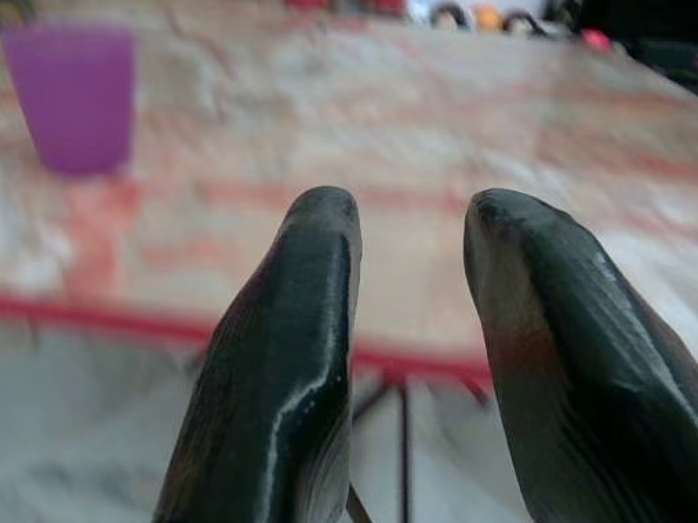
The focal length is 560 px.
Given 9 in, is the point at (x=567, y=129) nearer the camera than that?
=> nope
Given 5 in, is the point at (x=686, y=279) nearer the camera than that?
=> nope
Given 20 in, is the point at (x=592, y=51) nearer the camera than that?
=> nope
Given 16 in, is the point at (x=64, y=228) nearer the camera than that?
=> yep
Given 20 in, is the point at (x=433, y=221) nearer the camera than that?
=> yep
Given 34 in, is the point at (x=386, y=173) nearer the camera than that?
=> yep
